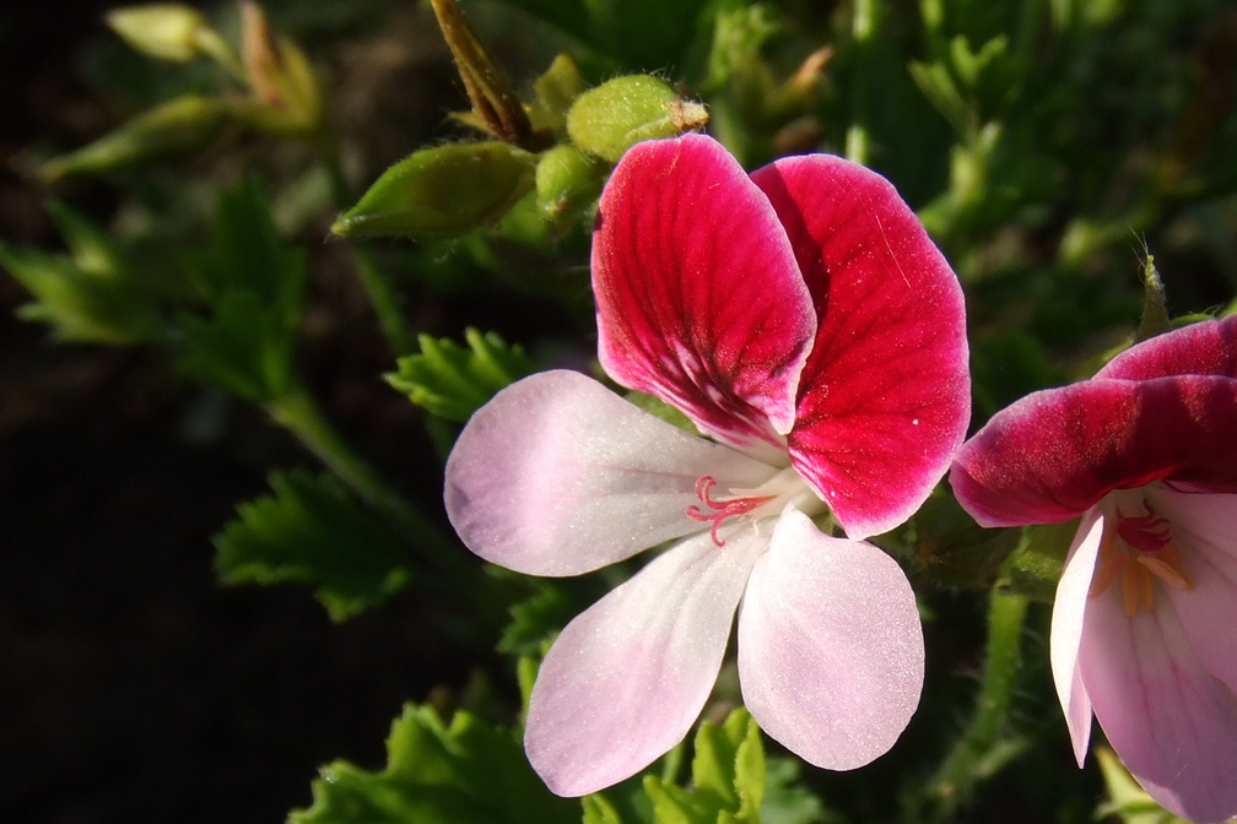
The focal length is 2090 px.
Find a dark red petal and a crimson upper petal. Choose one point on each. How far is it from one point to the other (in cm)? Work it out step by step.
Dark red petal: pixel (871, 343), depth ~ 13.6 cm
Crimson upper petal: pixel (1133, 448), depth ~ 13.2 cm
Difference across the image ~ 1.8 cm
Depth difference = 13.6 - 13.2 = 0.4 cm
Total distance = sqrt(difference across the image**2 + depth difference**2) = sqrt(1.8**2 + 0.4**2) = 1.8 cm
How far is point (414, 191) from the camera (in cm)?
14.5
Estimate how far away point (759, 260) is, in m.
0.14
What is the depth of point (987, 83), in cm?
19.2
